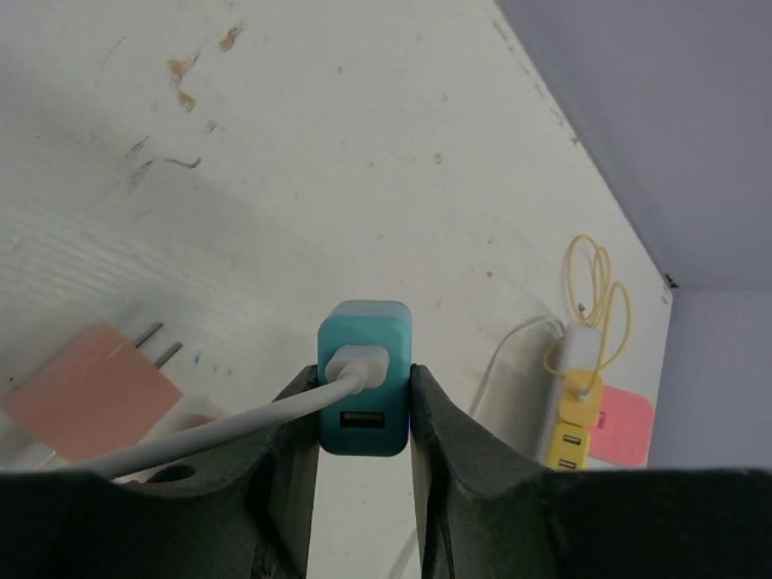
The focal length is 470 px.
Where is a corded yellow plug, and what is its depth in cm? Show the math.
Pixel: (580, 410)
Opposite edges: (576, 424), (587, 370)
Span in pixels = sqrt((587 - 576)^2 + (424 - 370)^2) = 55 px
Real span: about 4.3 cm
Distance = focal length * real span / span in pixels = 470 * 4.3 / 55 = 36.7 cm
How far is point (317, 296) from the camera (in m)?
0.27
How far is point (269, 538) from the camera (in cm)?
6.9
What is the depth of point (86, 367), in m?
0.17
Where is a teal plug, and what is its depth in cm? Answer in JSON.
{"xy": [366, 425], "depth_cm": 13.4}
